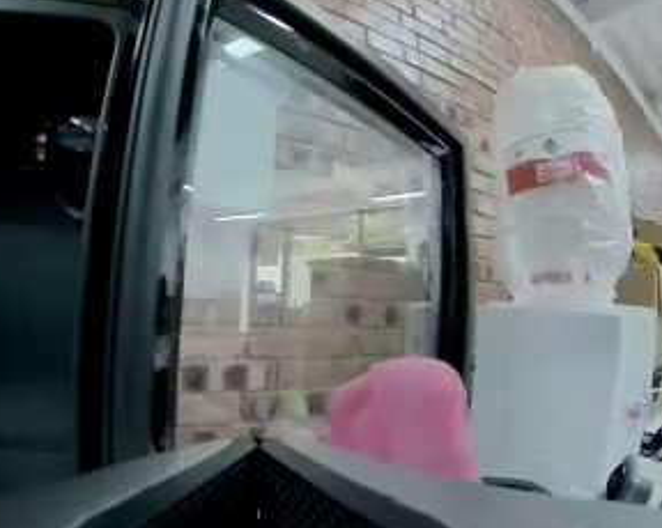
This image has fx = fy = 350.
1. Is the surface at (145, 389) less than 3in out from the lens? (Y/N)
N
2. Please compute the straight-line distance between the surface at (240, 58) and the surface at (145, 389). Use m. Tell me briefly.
As the crow flies, the surface at (240, 58) to the surface at (145, 389) is 0.199m.
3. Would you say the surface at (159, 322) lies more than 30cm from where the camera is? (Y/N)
N
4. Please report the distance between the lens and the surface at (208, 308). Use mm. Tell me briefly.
The surface at (208, 308) appears at a camera distance of 182mm.
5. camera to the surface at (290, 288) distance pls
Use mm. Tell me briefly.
The surface at (290, 288) lies at roughly 238mm from the camera.
